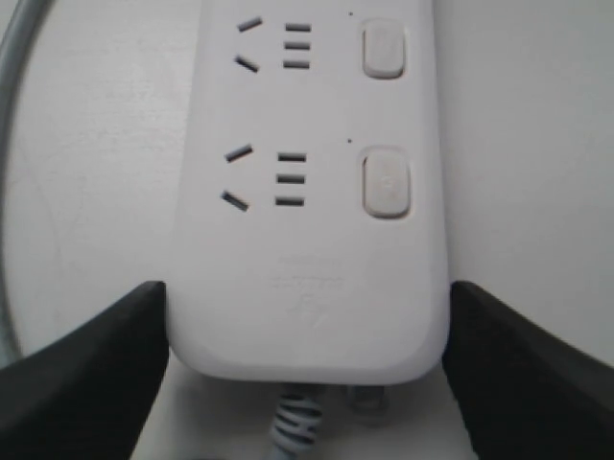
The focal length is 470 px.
### Depth order question: does the point at column 177, row 440 come after the power strip at column 307, row 240 going away from the camera? Yes or no?
No

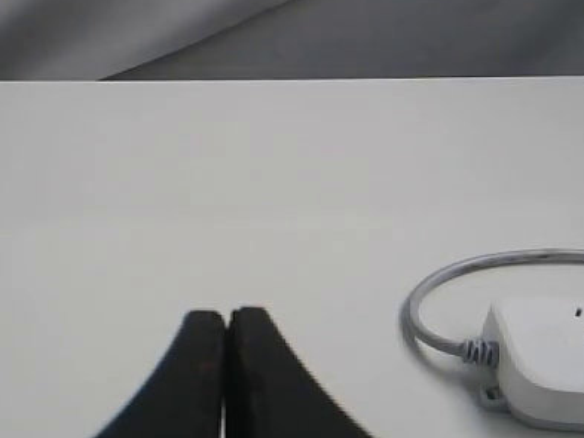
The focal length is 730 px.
### Depth order question: does the point at column 346, row 343 come after the point at column 296, row 126 going away from the camera? Yes or no?
No

